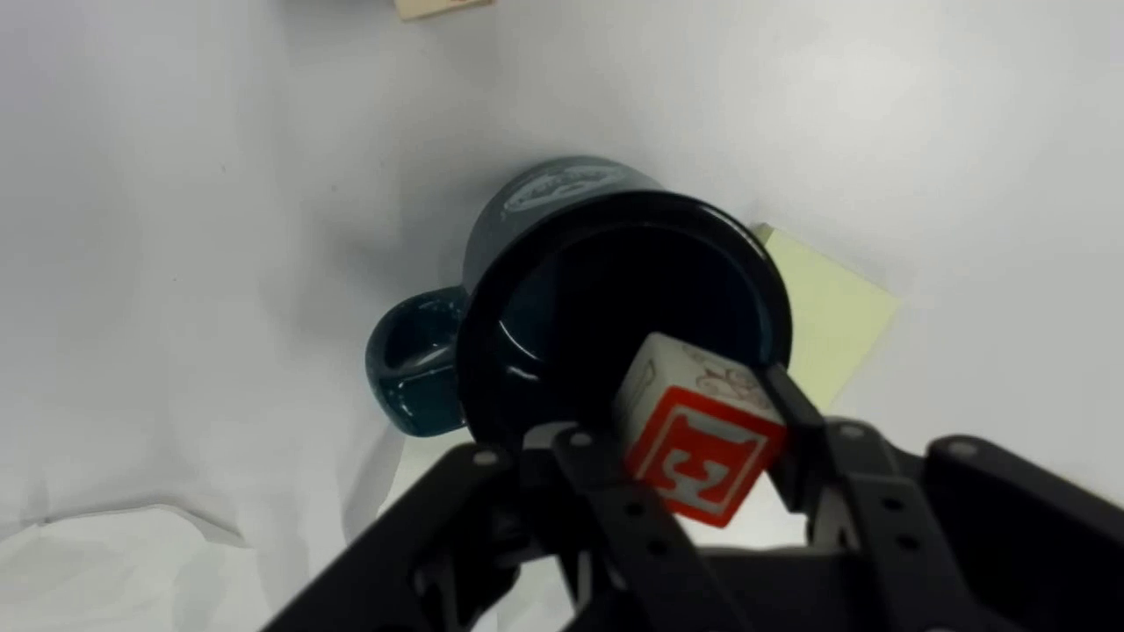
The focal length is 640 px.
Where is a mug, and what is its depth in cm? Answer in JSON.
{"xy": [486, 341], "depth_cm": 17.9}
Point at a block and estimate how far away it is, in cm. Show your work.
Position in the image: (700, 424)
Endpoints: (617, 392), (767, 467)
Apparent size = sqrt((767 - 617)^2 + (467 - 392)^2) = 168 px
Actual size: about 4.0 cm
Depth = focal length * actual size / apparent size = 640 * 4.0 / 168 = 15.2 cm
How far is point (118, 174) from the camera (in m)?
0.231
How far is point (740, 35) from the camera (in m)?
0.248
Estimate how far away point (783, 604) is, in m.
0.086
